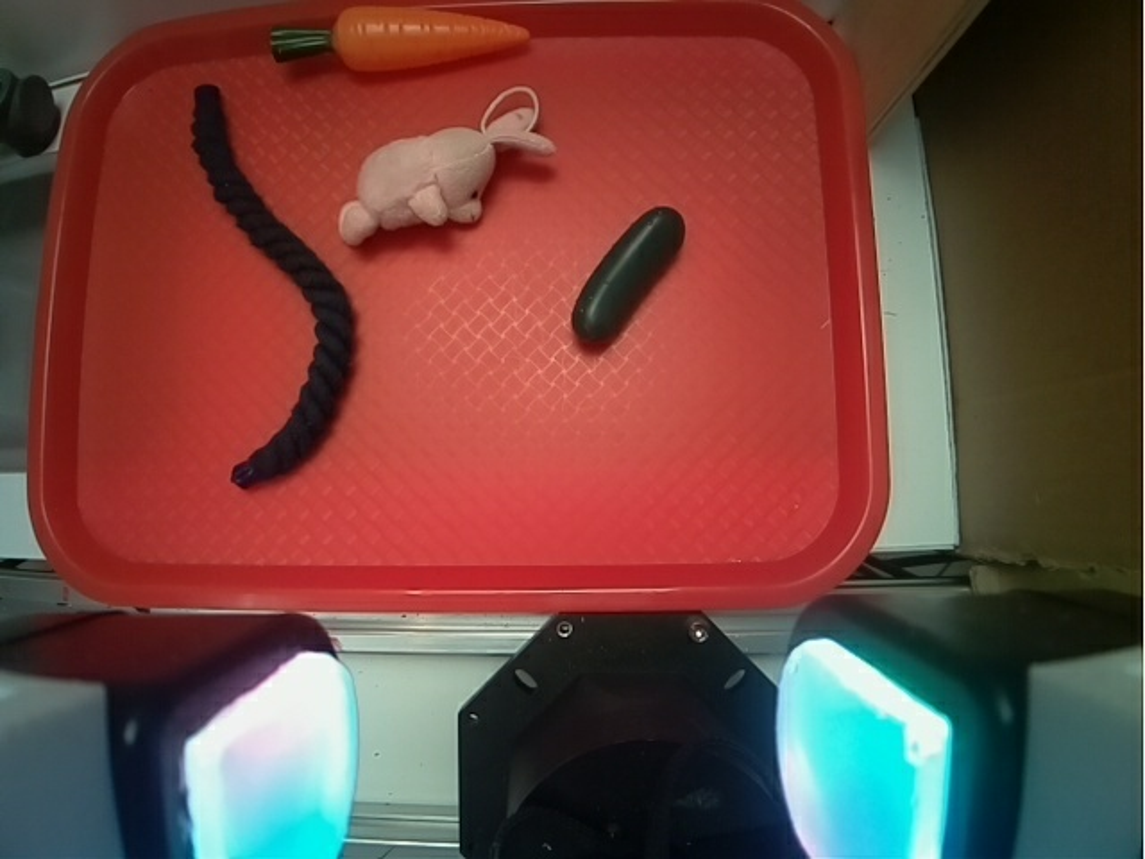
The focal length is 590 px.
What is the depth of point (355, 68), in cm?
30.0
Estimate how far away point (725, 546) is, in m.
0.284
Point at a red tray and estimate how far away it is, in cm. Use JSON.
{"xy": [467, 519], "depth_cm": 28.8}
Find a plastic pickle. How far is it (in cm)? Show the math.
Pixel: (627, 272)
Edges: (579, 339), (675, 210)
Size in the image = √((675 − 579)² + (339 − 210)²) = 161 px
Real size ≈ 7.6 cm
Distance = focal length × real size ÷ size in the image = 590 × 7.6 ÷ 161 = 27.9 cm
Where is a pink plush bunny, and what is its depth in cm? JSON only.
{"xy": [432, 176], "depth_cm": 26.5}
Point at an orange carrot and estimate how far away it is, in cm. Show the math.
Pixel: (421, 36)
Edges: (271, 40), (526, 40)
Size in the image = 526 − 271 = 255 px
Real size ≈ 13.4 cm
Distance = focal length × real size ÷ size in the image = 590 × 13.4 ÷ 255 = 31.0 cm
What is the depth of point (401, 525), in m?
0.289
